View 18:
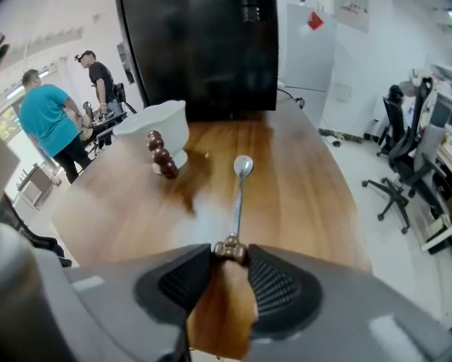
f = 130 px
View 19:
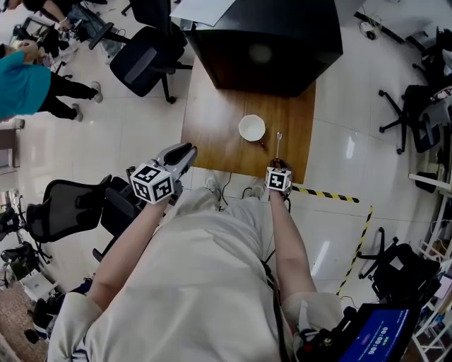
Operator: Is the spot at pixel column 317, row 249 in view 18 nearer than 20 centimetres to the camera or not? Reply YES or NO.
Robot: YES.
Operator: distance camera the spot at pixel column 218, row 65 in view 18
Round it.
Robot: 22 centimetres.
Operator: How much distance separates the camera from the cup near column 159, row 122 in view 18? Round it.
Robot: 12 centimetres.
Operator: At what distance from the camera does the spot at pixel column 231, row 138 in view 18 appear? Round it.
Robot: 24 centimetres.
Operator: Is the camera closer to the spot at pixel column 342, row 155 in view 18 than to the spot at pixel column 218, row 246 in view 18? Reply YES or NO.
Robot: NO.
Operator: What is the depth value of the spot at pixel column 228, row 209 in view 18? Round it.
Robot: 13 centimetres.
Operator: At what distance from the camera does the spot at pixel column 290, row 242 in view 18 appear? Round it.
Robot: 10 centimetres.
